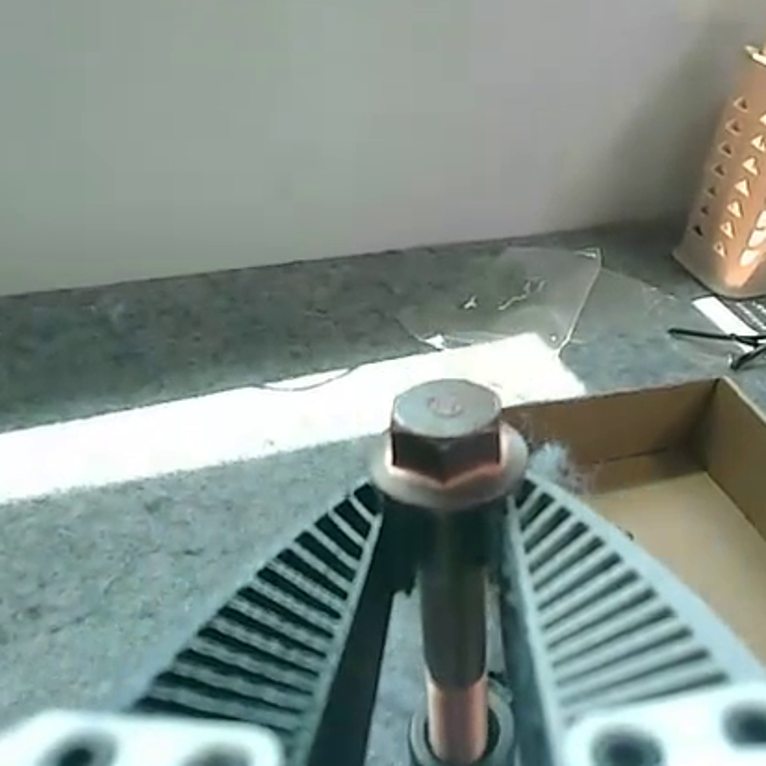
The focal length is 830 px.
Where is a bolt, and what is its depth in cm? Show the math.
Location: (444, 431)
Opposite edges: (390, 431), (499, 431)
Size in the image = 499 − 390 = 109 px
Physical size ≈ 1.5 cm
Distance from the camera = focal length × physical size / size in the image = 830 × 1.5 / 109 = 11.4 cm
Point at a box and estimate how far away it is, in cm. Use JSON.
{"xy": [683, 464], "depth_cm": 44.4}
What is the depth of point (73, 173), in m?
0.437
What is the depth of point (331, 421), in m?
0.422
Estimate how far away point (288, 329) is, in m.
0.478
